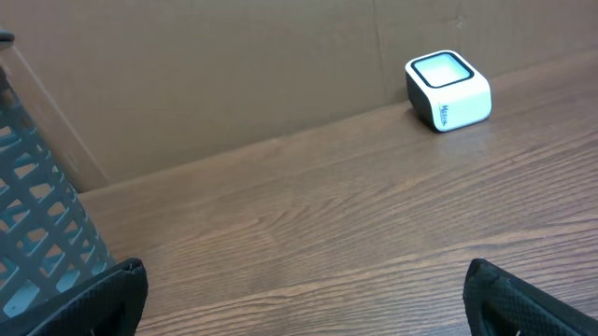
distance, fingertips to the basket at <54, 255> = 0.243 metres
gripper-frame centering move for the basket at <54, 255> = 0.194 metres left / 0.094 metres down
